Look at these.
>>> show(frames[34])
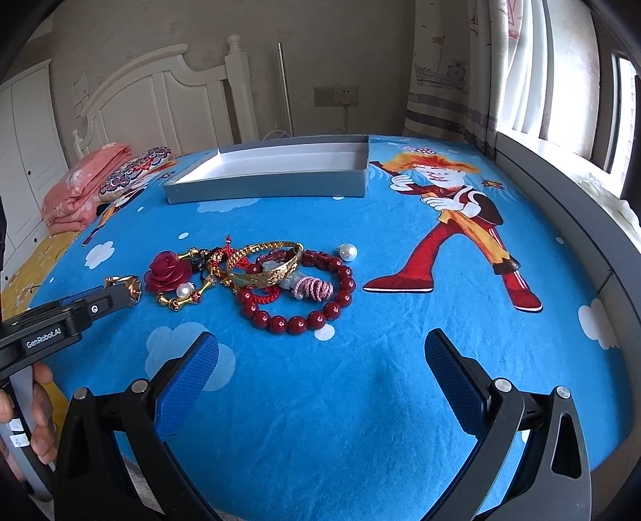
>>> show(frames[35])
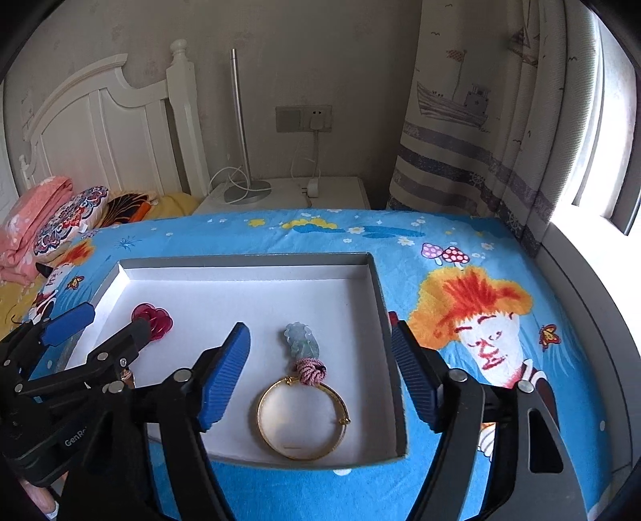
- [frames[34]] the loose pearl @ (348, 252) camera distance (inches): 7.5
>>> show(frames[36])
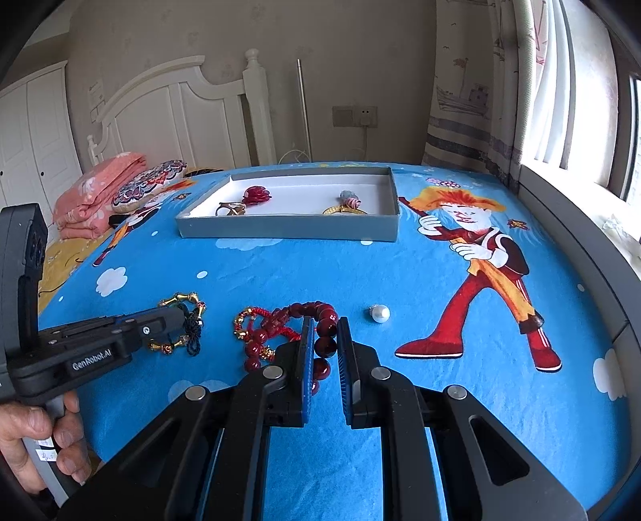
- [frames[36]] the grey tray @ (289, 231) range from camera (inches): 11.0
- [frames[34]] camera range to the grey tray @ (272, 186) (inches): 10.8
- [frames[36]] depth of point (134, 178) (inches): 32.2
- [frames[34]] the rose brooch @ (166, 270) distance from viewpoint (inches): 6.8
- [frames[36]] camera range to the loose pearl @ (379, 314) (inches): 7.1
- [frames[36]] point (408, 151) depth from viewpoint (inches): 35.1
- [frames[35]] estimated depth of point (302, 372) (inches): 6.1
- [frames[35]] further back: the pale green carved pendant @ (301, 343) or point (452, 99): point (452, 99)
